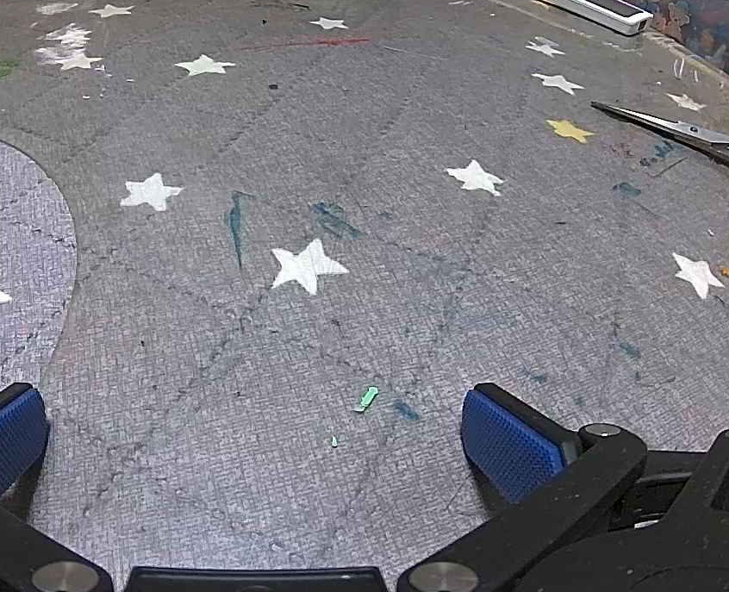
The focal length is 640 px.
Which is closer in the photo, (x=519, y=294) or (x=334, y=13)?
(x=519, y=294)

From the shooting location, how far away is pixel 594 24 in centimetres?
46.0

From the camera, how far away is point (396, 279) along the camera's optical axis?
206 mm

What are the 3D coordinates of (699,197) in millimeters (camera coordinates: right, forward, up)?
(159, 270, 42)

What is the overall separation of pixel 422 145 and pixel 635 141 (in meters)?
0.121

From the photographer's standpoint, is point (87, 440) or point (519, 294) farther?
point (519, 294)

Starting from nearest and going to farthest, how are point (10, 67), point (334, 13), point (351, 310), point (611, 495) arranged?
point (611, 495) → point (351, 310) → point (10, 67) → point (334, 13)

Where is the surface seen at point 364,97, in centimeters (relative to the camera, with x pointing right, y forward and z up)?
(0.1, 30.7, 9.7)

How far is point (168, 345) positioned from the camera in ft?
0.577

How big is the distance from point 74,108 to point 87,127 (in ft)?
0.081

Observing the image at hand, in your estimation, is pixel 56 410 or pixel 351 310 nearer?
pixel 56 410

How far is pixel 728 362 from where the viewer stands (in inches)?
7.58

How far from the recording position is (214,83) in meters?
0.307

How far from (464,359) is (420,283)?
1.34 inches

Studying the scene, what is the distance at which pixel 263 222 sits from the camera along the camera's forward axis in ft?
0.728

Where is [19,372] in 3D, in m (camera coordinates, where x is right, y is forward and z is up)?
(-0.096, 0.161, -0.023)

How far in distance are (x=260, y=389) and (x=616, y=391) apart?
10.3 cm

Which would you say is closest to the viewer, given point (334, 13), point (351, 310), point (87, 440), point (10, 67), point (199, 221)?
point (87, 440)

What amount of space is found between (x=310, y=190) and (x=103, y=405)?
118mm

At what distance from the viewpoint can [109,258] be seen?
0.200 m

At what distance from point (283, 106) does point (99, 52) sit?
133 mm

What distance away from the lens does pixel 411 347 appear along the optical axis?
18.6 cm

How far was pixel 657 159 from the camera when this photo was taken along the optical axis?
29.3 cm
